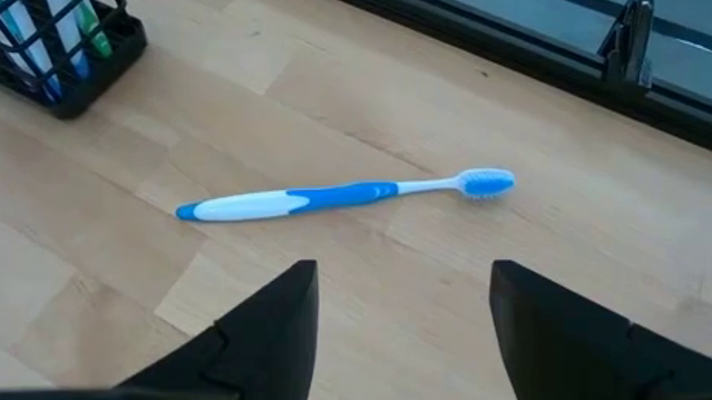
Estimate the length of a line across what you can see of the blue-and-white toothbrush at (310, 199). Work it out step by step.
Actual size ~ 18.1 cm
Opposite edges: (175, 213), (513, 180)
Apparent size = sqrt((513 - 175)**2 + (213 - 180)**2) = 340 px
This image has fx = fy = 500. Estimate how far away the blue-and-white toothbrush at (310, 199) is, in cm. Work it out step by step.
Distance from the camera = focal length * actual size / apparent size = 500 * 18.1 / 340 = 26.6 cm
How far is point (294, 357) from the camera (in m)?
0.08
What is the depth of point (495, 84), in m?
0.32
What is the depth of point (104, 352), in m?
0.23
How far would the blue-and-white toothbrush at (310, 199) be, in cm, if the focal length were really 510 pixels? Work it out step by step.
Distance from the camera = focal length * actual size / apparent size = 510 * 18.1 / 340 = 27.1 cm
